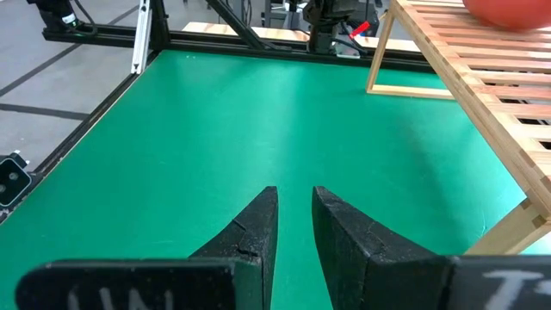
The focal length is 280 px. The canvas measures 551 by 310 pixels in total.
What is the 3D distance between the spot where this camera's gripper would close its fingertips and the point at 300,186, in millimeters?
265

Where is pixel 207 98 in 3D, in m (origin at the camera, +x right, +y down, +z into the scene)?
(-0.122, -0.103, 0.513)

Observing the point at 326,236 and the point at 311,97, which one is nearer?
the point at 326,236

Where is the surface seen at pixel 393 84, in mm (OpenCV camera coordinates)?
(244, -144, 574)

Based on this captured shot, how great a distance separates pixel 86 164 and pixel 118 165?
4.4 centimetres

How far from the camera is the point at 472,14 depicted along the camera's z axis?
363 mm

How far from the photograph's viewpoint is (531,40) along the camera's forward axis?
1.068ft

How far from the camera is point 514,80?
0.822 ft

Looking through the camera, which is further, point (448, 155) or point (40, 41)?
point (40, 41)

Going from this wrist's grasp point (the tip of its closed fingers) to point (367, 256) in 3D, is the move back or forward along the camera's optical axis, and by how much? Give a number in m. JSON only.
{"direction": "back", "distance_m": 0.048}

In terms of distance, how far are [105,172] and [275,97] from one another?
303mm

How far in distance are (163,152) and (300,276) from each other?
25.7cm

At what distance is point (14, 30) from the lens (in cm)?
286.8

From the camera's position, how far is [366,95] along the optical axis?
0.544 m

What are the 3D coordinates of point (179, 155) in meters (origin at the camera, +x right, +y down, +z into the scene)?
(-0.135, 0.000, 0.403)

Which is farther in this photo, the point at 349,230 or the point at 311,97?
the point at 311,97

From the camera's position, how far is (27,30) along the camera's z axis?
9.447 ft

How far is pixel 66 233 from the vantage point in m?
0.307

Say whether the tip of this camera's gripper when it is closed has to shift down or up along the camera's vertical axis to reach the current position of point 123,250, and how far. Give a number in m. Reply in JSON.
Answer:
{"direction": "down", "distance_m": 0.082}

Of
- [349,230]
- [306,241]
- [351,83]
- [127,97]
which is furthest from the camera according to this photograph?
[351,83]

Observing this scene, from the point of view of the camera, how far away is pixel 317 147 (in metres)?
0.427

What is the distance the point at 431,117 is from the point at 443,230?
9.51 inches

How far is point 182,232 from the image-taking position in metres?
0.316

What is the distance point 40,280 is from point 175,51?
70.0 cm

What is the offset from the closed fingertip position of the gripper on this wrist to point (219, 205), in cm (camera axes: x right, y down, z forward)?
(-7.7, 4.3, 23.6)

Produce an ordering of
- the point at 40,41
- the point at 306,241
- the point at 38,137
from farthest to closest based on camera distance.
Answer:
the point at 40,41, the point at 38,137, the point at 306,241

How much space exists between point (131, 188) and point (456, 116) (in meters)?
0.542
